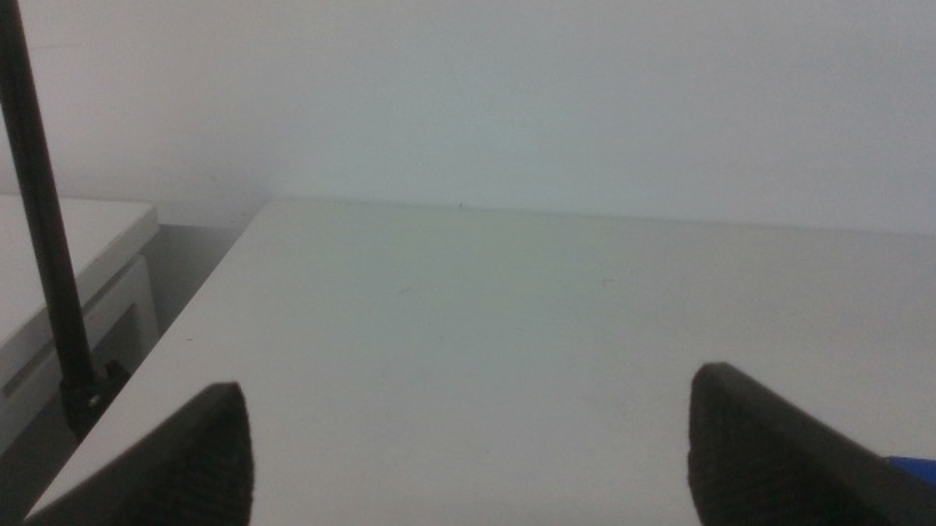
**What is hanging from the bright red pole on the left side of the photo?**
The pole on the left is black, not red, and nothing is seen hanging from it.

**I need the approach-axis distance from the fingertips to the thin black pole at (31,191).**
0.309 m

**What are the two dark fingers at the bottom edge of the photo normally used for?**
Gripping and picking up objects

**Is the thin black pole at (31,191) found on the right side of the jaws from the camera's view? Reply YES or NO.**
NO

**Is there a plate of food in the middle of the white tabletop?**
No, that area is empty.

